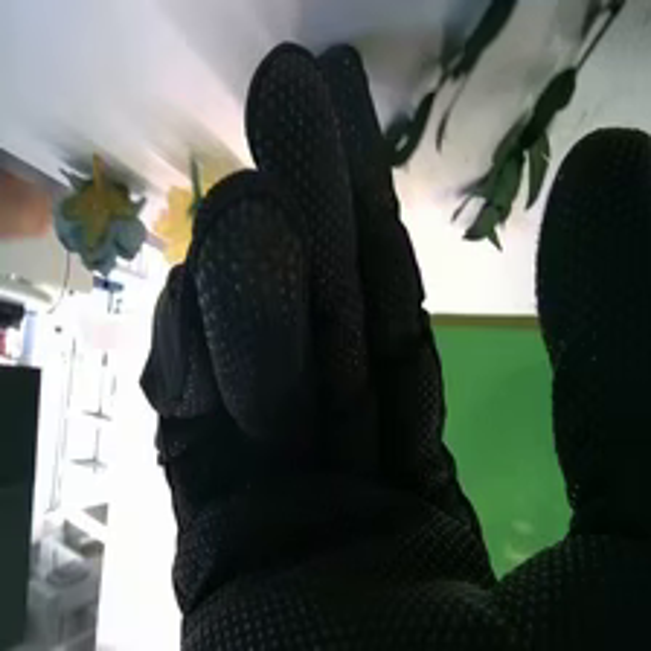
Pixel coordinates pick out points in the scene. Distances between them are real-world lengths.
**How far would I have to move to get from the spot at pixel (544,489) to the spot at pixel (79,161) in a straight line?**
1.18 m

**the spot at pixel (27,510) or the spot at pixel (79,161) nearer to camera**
The spot at pixel (79,161)

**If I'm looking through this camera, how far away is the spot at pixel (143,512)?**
2.86 m

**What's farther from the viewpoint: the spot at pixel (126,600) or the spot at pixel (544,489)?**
The spot at pixel (126,600)

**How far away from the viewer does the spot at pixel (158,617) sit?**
2.71 m

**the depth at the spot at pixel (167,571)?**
2.73 m

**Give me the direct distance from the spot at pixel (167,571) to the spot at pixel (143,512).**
0.38 m

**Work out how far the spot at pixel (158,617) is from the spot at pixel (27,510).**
2.36 m

